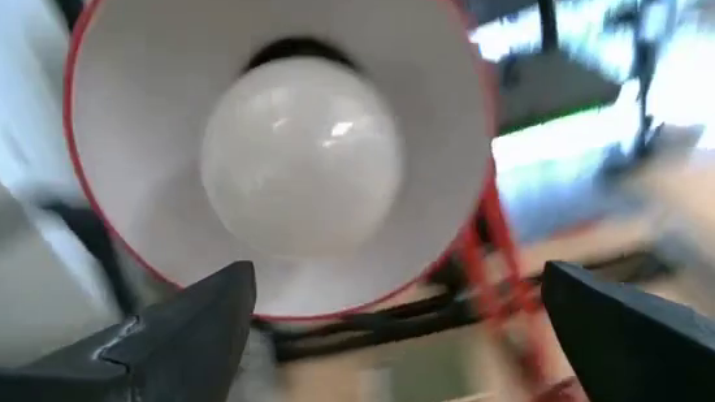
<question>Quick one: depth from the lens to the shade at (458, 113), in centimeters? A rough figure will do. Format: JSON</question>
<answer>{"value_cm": 17}</answer>
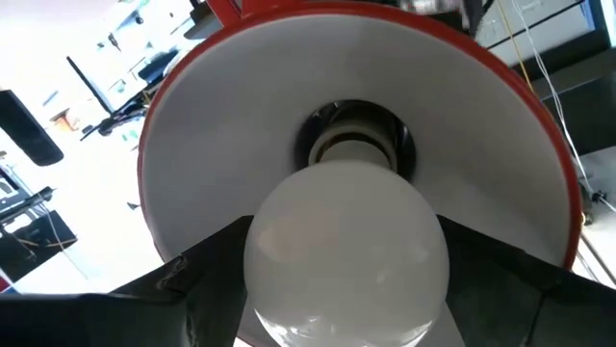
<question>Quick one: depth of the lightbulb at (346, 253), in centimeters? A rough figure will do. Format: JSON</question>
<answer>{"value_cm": 8}</answer>
